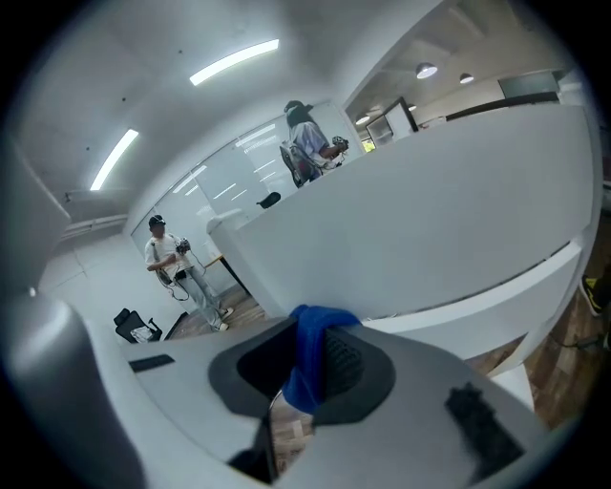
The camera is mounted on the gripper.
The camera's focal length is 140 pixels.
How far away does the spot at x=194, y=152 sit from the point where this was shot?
2005mm.
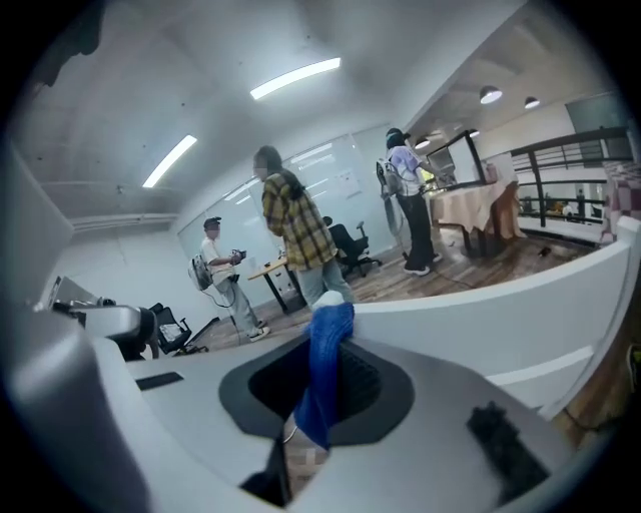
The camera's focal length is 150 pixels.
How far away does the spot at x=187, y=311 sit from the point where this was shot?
2526mm.
